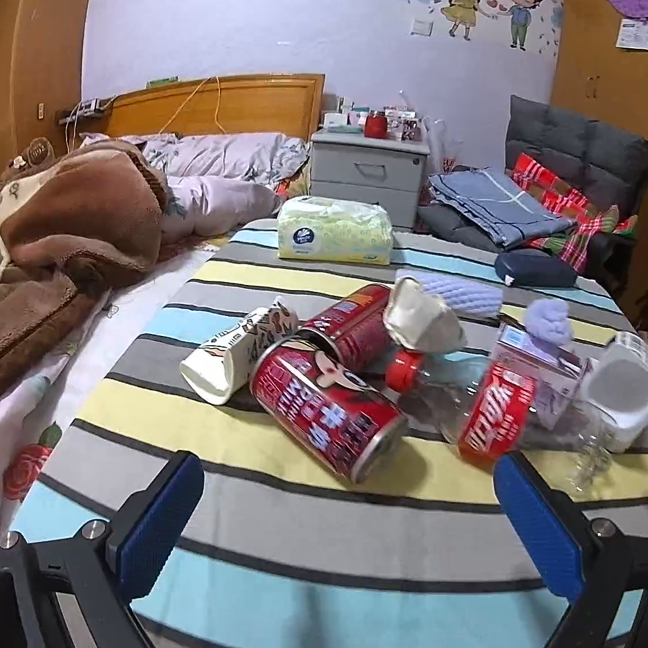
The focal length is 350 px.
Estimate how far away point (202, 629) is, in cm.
11.5
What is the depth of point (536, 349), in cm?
22.7
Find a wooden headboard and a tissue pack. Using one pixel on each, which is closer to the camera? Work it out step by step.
Wooden headboard: pixel (216, 104), depth ≈ 119.5 cm
Tissue pack: pixel (334, 231), depth ≈ 38.0 cm
Depths: 38.0 < 119.5
Closer to the camera: tissue pack
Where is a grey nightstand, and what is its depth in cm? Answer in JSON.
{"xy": [369, 170], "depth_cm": 106.5}
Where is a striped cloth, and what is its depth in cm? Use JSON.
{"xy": [297, 523], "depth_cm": 16.9}
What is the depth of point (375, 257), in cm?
40.2
